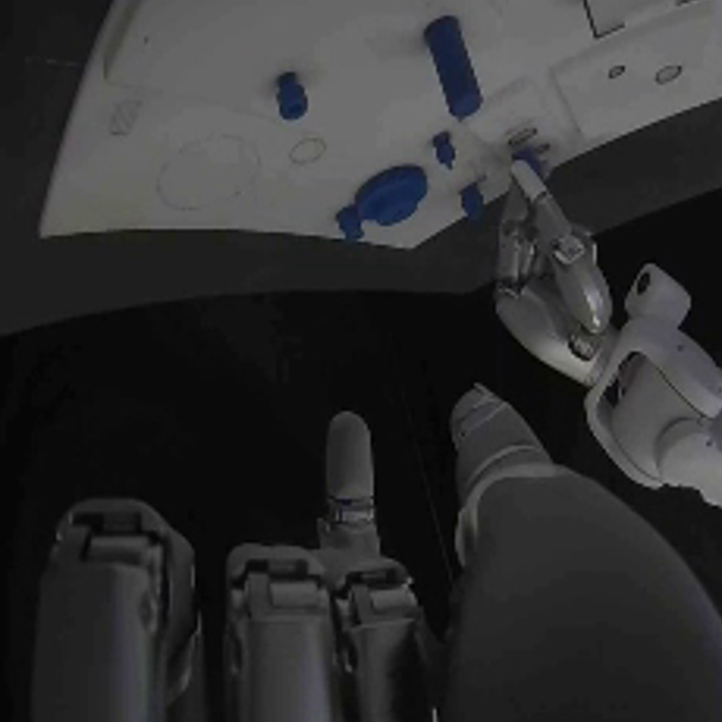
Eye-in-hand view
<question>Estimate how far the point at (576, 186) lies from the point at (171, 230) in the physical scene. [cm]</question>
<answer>43.7 cm</answer>
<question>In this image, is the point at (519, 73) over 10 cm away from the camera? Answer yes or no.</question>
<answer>yes</answer>
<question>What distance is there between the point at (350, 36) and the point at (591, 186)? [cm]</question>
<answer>42.1 cm</answer>
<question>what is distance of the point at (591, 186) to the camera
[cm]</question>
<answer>47.9 cm</answer>
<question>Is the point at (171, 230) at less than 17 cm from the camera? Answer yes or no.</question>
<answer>no</answer>
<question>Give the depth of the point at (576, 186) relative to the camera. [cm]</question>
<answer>47.1 cm</answer>
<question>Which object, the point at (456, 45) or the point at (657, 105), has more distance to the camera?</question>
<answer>the point at (657, 105)</answer>
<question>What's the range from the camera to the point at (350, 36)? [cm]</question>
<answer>17.9 cm</answer>
